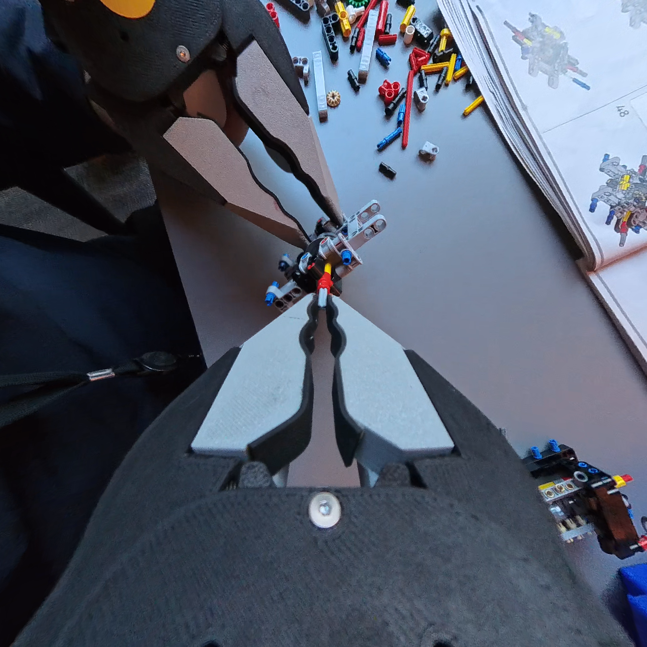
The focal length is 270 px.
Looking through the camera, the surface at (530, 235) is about 0.23 m away.
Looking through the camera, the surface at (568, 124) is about 0.22 m away.
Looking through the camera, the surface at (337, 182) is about 0.24 m away.
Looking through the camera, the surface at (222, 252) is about 0.25 m away.
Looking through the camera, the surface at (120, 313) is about 0.27 m away.
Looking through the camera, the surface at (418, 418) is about 0.07 m away.
